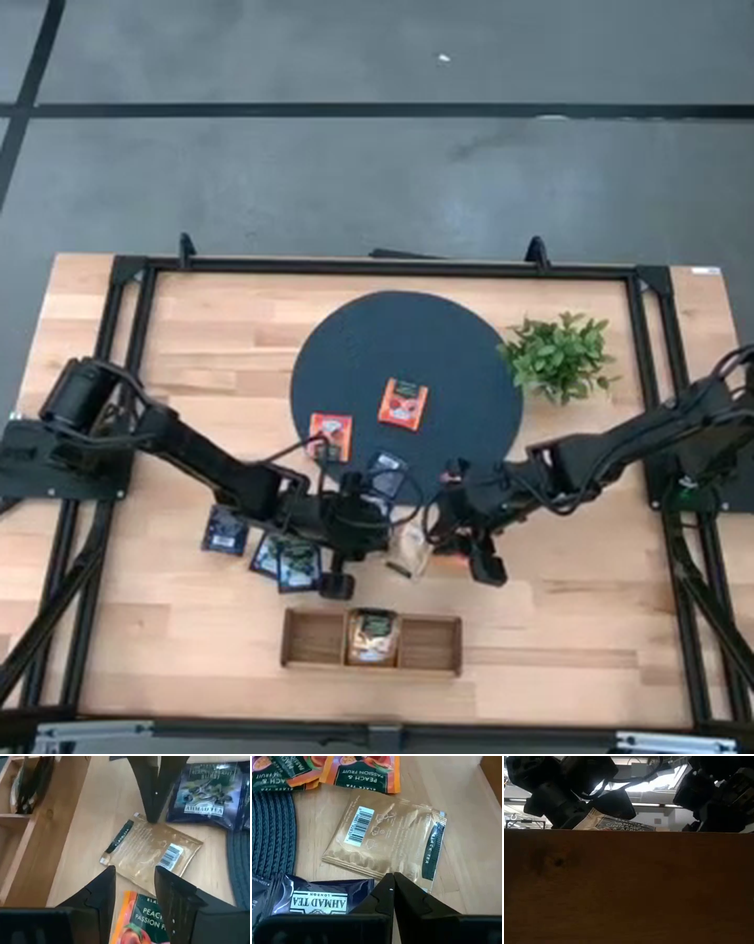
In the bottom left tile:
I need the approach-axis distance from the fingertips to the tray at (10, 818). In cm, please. 7
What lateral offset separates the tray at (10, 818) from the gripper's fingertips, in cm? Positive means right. -12
